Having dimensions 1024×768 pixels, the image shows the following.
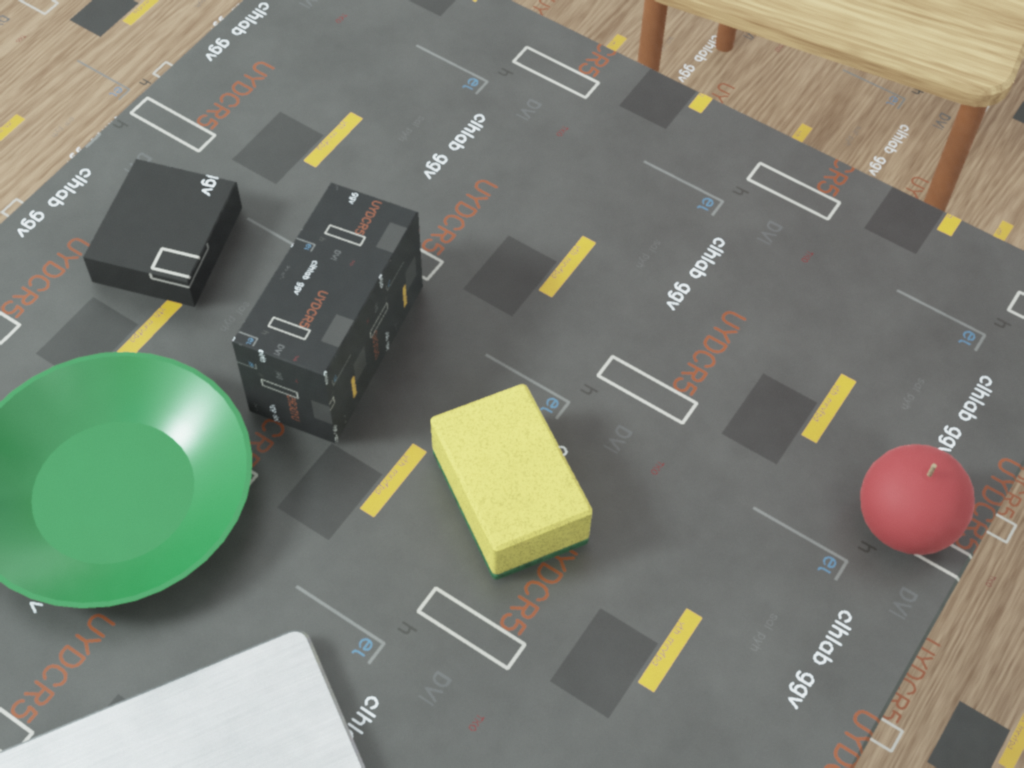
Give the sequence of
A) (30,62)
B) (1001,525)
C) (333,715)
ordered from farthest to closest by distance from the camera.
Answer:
(30,62) → (1001,525) → (333,715)

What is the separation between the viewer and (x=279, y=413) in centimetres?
88.0

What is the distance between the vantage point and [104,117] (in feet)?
7.274

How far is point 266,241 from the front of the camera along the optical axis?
962mm

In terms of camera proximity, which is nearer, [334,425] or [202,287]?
[334,425]

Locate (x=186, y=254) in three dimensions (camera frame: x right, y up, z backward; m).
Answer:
(-0.197, 0.078, -0.922)

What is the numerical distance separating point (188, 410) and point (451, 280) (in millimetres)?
182

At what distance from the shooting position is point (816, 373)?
91.5 centimetres

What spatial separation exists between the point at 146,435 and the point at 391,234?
0.602 feet

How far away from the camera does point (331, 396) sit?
84.5 cm

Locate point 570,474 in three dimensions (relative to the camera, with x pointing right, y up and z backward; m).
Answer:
(0.032, -0.049, -0.831)

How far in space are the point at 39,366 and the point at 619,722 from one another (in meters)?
0.403

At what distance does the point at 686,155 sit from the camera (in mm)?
1005

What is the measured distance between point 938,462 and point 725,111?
0.317 m

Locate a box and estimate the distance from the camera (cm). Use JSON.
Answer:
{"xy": [163, 232], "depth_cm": 93.0}

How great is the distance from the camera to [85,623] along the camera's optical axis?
822 mm

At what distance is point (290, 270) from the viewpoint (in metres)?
0.857
